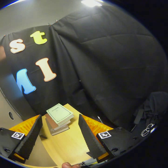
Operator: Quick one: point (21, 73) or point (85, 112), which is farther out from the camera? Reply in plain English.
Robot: Point (85, 112) lies farther out.
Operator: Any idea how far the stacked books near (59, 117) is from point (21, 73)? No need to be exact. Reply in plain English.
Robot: Somewhere around 59 cm.
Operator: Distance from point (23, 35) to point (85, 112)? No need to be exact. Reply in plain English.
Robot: It's about 141 cm.
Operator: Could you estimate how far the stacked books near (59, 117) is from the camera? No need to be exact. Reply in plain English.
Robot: 49 cm or so.
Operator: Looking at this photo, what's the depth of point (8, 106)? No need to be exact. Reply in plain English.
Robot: Roughly 17 cm.
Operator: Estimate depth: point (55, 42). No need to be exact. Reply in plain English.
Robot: I'd estimate 72 cm.
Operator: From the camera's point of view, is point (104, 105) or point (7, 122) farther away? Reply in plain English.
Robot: Point (104, 105), I'd say.
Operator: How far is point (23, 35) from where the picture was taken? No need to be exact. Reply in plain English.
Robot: About 49 cm from the camera.
